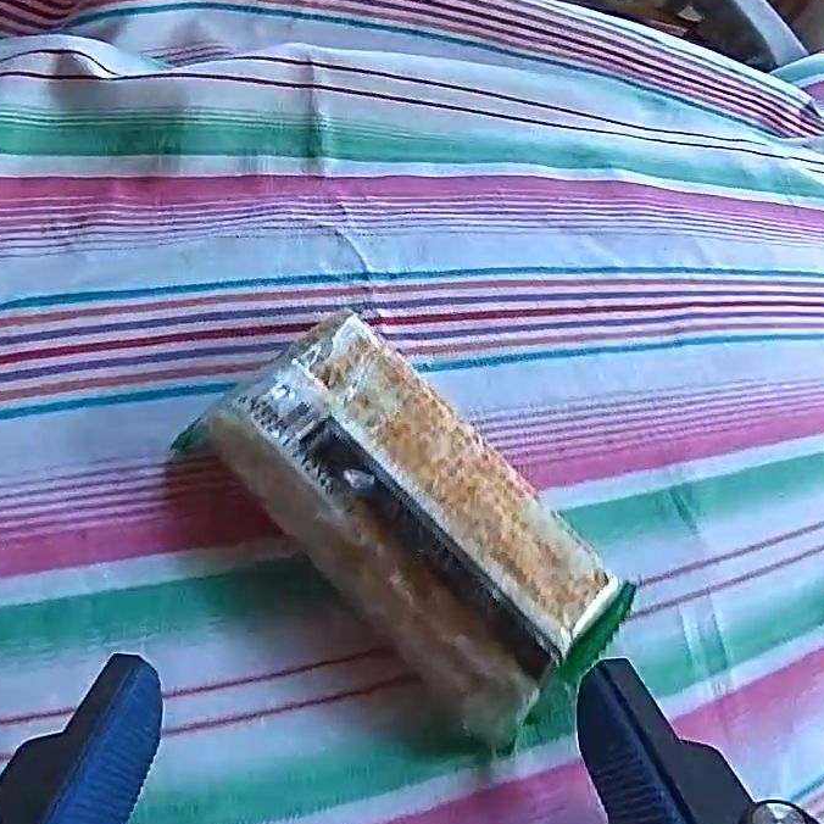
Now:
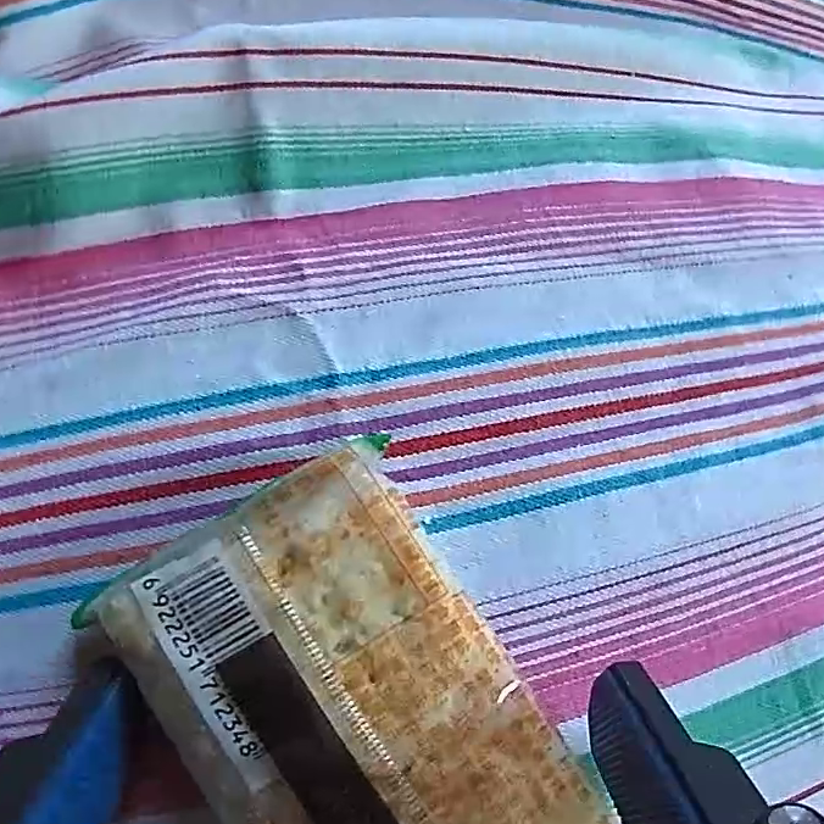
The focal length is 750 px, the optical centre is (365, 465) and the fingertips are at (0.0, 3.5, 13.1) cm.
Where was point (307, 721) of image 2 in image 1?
[367, 456]
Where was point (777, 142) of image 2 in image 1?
[658, 161]
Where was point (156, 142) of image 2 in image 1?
[253, 113]
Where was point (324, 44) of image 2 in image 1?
[360, 66]
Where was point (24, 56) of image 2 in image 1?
[140, 39]
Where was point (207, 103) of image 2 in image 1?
[287, 93]
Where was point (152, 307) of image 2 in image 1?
[245, 220]
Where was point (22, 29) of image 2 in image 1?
[139, 19]
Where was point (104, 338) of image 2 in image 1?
[212, 235]
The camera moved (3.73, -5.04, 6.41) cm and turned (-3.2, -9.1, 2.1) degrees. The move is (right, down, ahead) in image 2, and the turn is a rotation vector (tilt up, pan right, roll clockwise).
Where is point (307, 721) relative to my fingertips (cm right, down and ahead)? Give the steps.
Match in image 1: (367, 456)
Lens distortion: small
With the camera's turn undone = (367, 456) rotated by (3.2, 9.1, -2.1) degrees = (486, 411)
Parallax in y = 411 - 721 = -310 px
Pixels from centre = 411 - 465 = -54 px
Depth = (focal length · move down - pixels from centre · move ahead) / parallax = (750 · (-5.04) - (-54) · 6.41) / (-310) = (-3780 - (-346.14)) / (-310) = -3433.86 / (-310) = 11.1 cm
Right of the camera ≈ -0.9 cm
Down from the camera ≈ 4.0 cm
From the fingertips = (right, down, depth) - fingertips = (-0.9, 4.0, 11.1) - (0.0, 3.5, 13.1) = (-0.9, 0.5, -2.0) cm
Between the fingers? yes
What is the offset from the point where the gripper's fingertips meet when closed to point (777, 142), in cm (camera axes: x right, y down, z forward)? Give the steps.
Match in image 1: (658, 161)
Lens distortion: large, but it mostly cancels out here
With the camera's turn undone = (658, 161) rotated by (3.2, 9.1, -2.1) degrees = (802, 70)
Parallax in y = 70 - 142 = -72 px
Pixels from centre = 70 - 465 = -395 px
Depth = (focal length · move down - pixels from centre · move ahead) / parallax = (750 · (-5.04) - (-395) · 6.41) / (-72) = (-3780 - (-2531.95)) / (-72) = -1248.05 / (-72) = 17.3 cm
Right of the camera ≈ 11.5 cm
Down from the camera ≈ -9.0 cm
From the fingertips = (right, down, depth) - fingertips = (11.5, -9.0, 17.3) - (0.0, 3.5, 13.1) = (11.5, -12.5, 4.2) cm
Between the fingers? no
